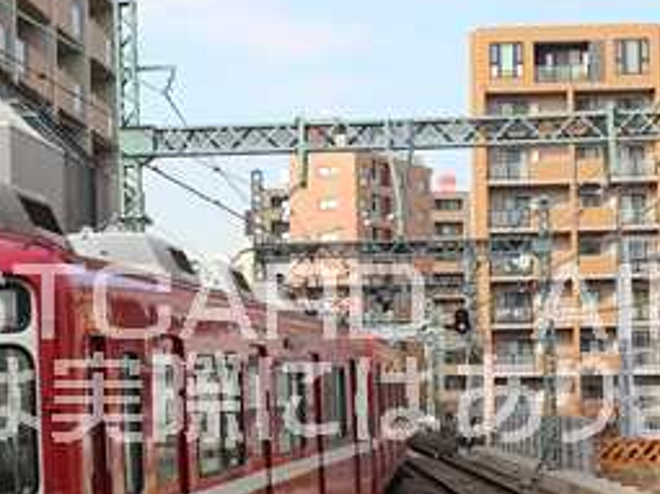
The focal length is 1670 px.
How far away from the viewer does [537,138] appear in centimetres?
2563

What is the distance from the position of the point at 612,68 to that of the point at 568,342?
10639 millimetres

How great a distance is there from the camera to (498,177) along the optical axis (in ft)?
212

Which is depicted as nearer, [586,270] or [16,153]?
[16,153]

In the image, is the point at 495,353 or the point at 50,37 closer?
the point at 50,37

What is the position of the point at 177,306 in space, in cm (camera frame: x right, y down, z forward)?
(-85, 33, 920)

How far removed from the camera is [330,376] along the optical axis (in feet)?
53.2

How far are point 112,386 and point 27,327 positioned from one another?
2.93 feet

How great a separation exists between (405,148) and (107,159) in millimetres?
21818

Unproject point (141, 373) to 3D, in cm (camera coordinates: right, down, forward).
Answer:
(-94, 63, 820)

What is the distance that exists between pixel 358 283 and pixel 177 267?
5036 centimetres

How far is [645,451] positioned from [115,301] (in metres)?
34.5

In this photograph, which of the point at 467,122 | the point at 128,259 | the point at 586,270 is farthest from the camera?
the point at 586,270

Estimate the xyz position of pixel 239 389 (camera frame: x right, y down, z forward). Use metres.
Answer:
(-0.61, 0.96, 11.15)

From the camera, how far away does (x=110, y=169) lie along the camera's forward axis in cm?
4599

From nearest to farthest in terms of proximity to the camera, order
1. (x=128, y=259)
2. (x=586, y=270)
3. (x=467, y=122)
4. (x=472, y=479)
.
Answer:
(x=128, y=259) → (x=467, y=122) → (x=472, y=479) → (x=586, y=270)

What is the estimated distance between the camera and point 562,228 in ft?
207

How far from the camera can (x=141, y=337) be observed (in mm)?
8216

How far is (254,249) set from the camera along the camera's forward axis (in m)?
35.6

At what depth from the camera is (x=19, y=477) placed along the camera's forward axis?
667 centimetres

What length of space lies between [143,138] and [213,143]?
1072 mm

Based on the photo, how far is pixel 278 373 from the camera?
12.9 meters
